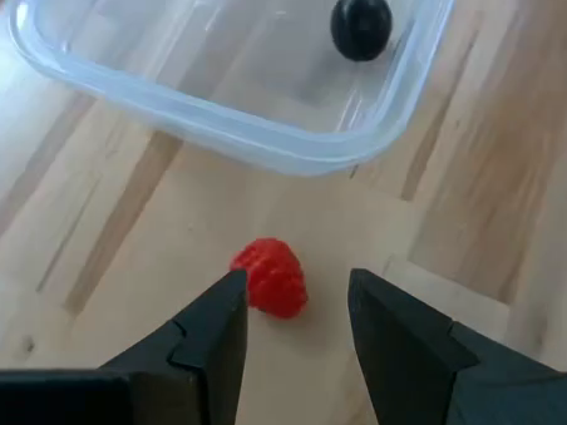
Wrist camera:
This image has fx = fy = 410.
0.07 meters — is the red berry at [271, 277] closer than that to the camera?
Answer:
Nope
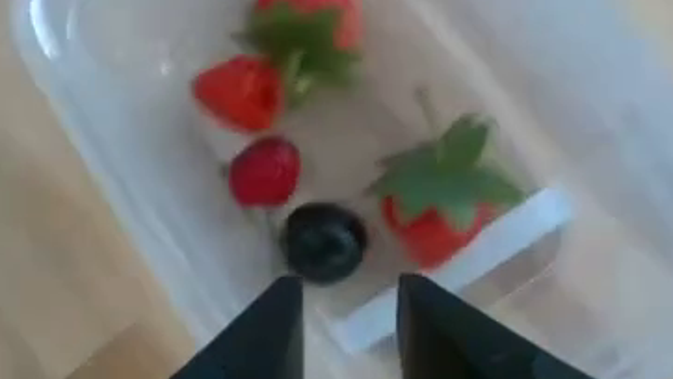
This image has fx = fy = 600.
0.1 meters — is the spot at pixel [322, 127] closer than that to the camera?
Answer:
Nope
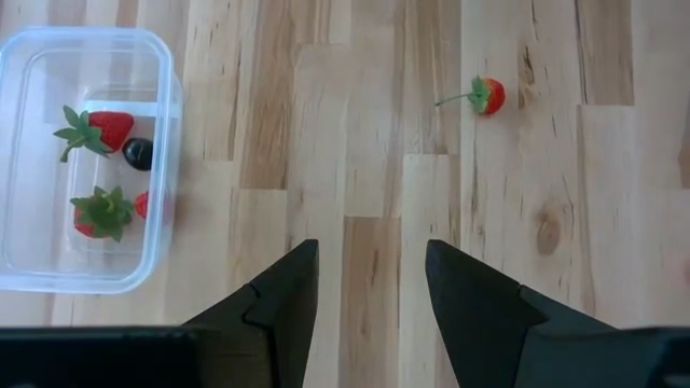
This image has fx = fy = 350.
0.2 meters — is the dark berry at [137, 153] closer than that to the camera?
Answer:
Nope
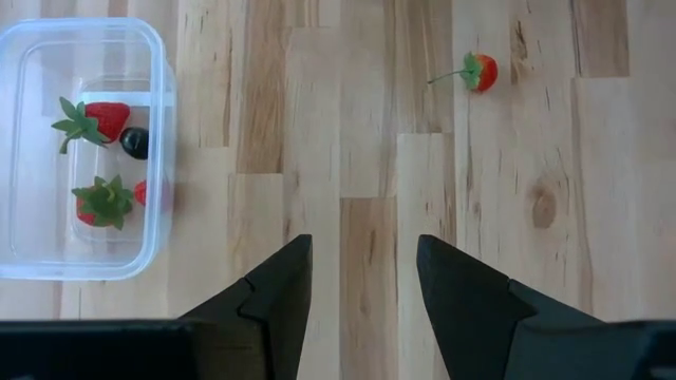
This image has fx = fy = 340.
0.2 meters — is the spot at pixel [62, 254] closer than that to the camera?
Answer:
Nope
